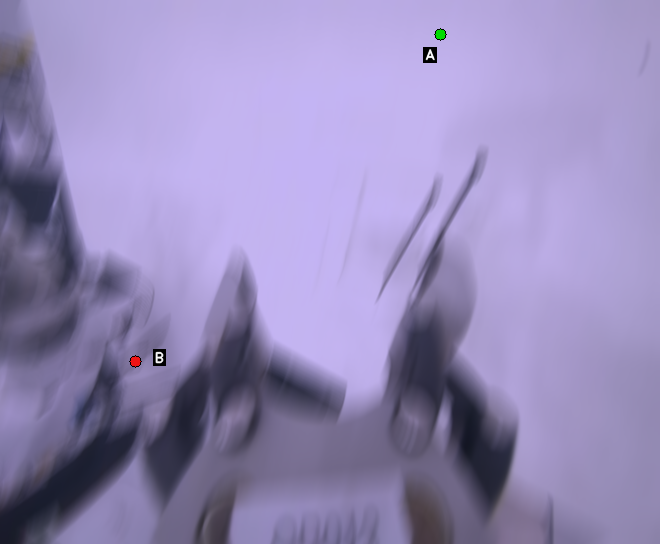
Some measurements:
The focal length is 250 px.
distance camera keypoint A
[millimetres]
146 mm

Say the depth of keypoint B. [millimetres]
2725 mm

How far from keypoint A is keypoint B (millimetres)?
3810 mm

